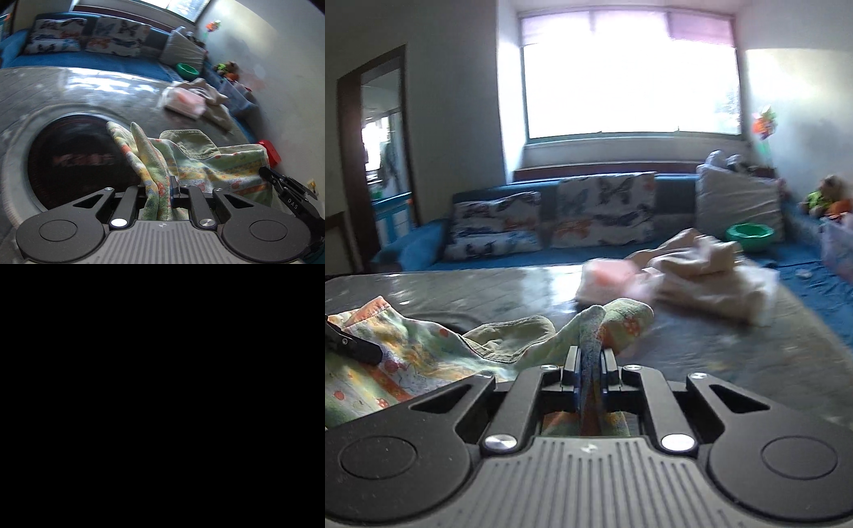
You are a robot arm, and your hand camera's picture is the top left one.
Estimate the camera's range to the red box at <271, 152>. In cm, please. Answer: 114.4
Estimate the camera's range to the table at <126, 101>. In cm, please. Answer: 39.3
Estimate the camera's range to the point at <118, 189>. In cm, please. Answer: 24.0
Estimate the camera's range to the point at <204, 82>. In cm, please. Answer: 58.9
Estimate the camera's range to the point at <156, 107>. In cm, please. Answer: 43.4
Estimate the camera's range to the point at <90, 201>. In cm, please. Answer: 7.8
